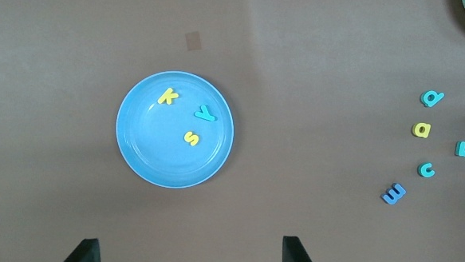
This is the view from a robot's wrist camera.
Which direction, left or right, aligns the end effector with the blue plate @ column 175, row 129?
left
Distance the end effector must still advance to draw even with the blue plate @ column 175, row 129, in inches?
14.8 inches
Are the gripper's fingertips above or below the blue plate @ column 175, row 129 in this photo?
below
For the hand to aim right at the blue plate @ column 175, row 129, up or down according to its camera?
up
